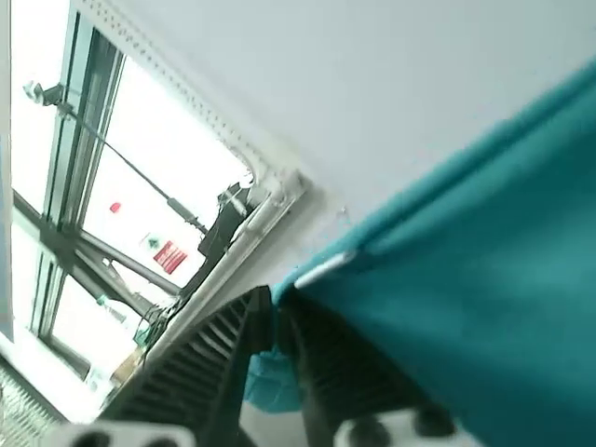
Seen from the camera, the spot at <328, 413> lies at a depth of 8 cm.
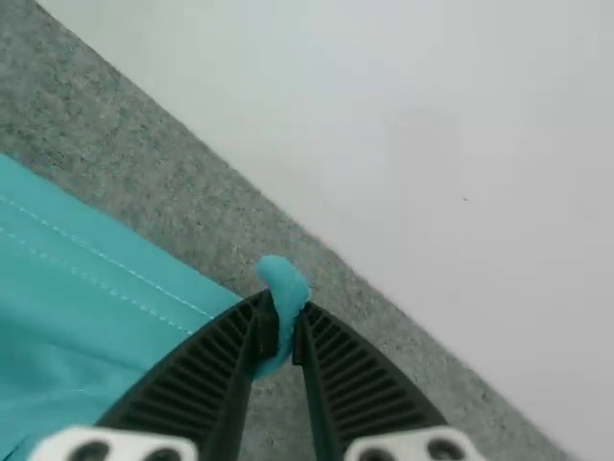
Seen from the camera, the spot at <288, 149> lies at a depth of 33 cm.
